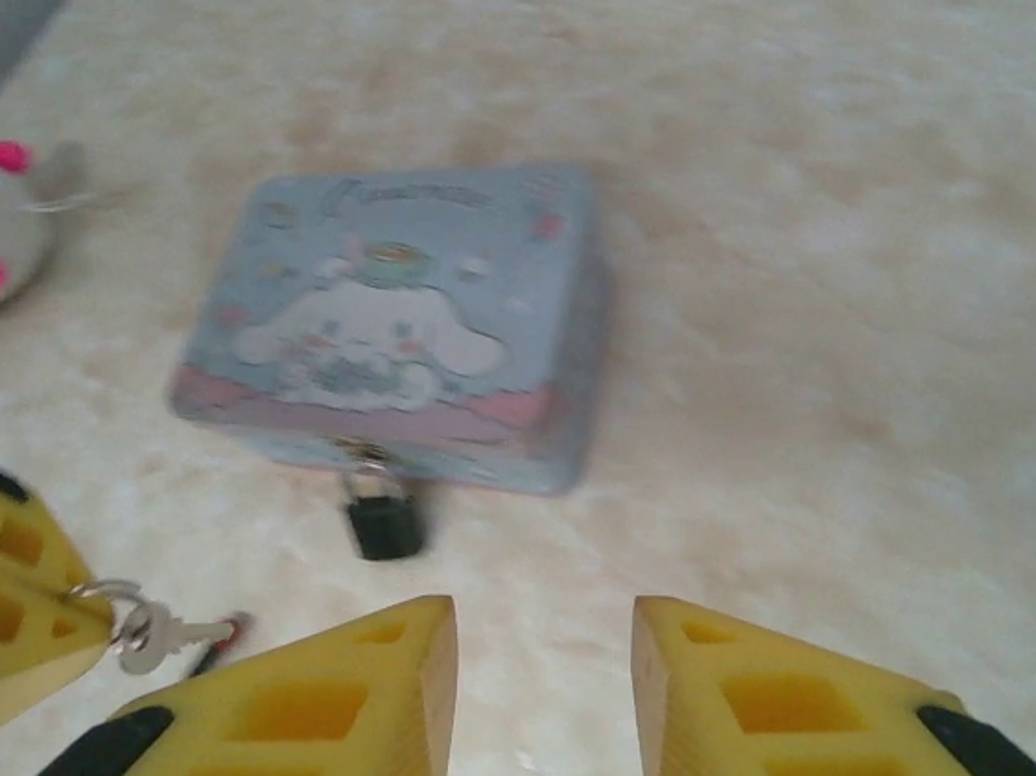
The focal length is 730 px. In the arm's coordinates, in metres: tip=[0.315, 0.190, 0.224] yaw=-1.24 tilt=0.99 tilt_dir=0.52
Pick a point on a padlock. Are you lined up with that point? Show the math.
Padlock: pixel (386, 520)
Spot straight below the gripper: (700, 716)
Error right in the picture ≈ -0.124 m
Error up in the picture ≈ 0.079 m
Picture right, in the arm's axes = (cos(yaw), sin(yaw)) = (cos(-1.24), sin(-1.24)) = (0.325, -0.946)
Picture up, in the arm's axes = (-sin(yaw), cos(yaw)) = (0.946, 0.325)
Move = error right × picture right + error up × picture up = -0.124 × (0.325, -0.946) + 0.079 × (0.946, 0.325) = (0.034, 0.143) m
Goal = tip + move = (0.315, 0.190) + (0.034, 0.143) = (0.349, 0.333) m
Length of the move = √(0.034² + 0.143²) = 0.147 m
Lined up (within 0.02 m)? 0.147 ≥ 0.02, so no
